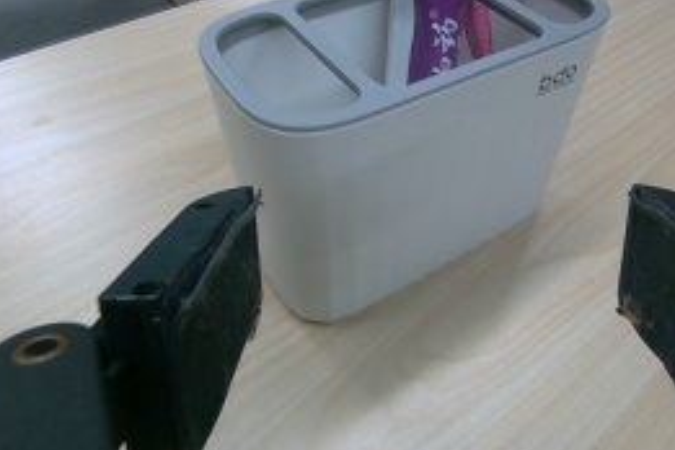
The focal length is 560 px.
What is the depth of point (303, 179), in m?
0.18
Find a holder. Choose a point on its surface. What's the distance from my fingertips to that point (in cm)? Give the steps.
Where the fingertips would meet: pixel (446, 218), depth ≈ 11.4 cm
Holder: pixel (399, 153), depth ≈ 18.5 cm
Forward = object depth - fingertip depth = 18.5 - 11.4 = 7.1 cm
Right of the fingertips ≈ -0.9 cm
Down from the fingertips ≈ -1.7 cm
Straight-line distance = √(forward² + right² + down²) = √(7.1² + (-0.9)² + (-1.7)²) = 7.4 cm
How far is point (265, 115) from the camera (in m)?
0.16
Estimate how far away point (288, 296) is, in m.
0.23
